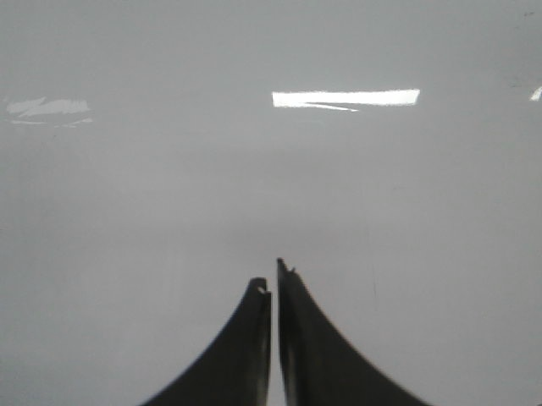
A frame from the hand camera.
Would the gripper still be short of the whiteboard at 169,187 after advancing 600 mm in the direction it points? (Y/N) N.
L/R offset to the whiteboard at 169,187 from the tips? Left 9.8 cm.
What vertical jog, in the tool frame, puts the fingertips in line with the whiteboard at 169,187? Down 6.2 cm.
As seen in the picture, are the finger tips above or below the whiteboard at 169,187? Below.
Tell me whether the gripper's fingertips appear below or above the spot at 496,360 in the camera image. Above.
